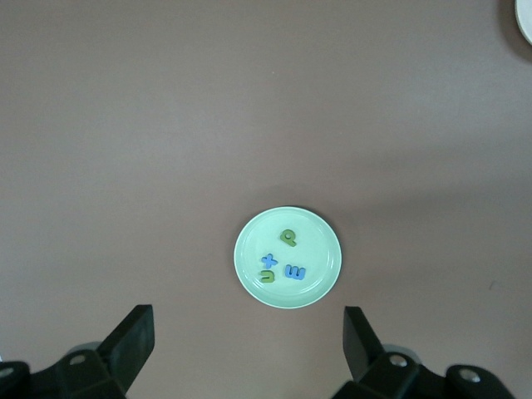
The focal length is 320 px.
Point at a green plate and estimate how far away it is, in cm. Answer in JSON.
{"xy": [287, 248], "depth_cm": 61.9}
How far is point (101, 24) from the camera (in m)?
0.57
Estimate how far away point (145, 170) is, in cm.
61.5
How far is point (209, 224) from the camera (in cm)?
62.5
